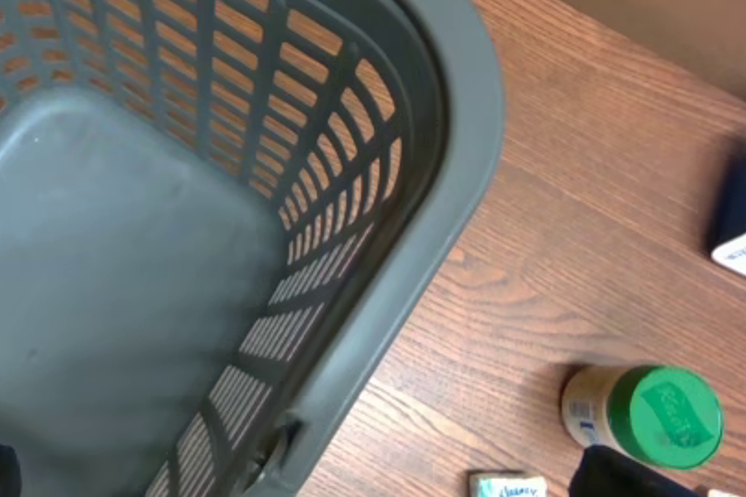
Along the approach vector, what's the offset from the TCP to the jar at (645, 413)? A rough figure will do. 23cm.
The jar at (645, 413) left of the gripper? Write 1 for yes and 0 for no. 0
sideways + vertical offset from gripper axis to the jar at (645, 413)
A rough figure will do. Right by 23cm and down by 19cm.
